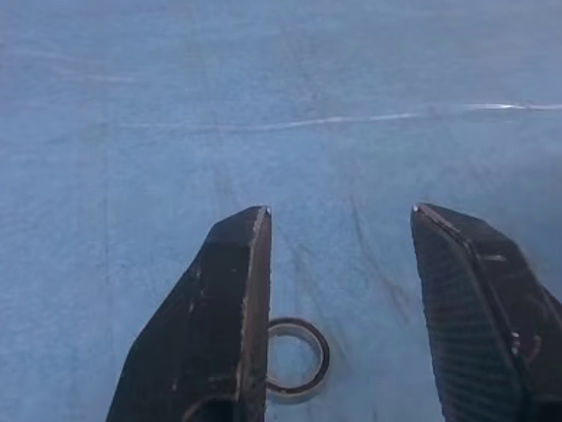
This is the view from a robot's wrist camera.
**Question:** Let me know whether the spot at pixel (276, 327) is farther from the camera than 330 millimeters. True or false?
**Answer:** False

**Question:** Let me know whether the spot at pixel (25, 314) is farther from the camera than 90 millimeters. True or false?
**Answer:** True

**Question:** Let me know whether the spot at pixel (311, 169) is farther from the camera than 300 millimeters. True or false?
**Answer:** False

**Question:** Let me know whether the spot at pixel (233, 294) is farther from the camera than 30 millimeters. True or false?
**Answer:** True

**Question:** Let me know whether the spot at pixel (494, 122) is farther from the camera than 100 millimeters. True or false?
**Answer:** True

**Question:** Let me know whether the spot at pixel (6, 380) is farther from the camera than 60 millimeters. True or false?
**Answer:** True

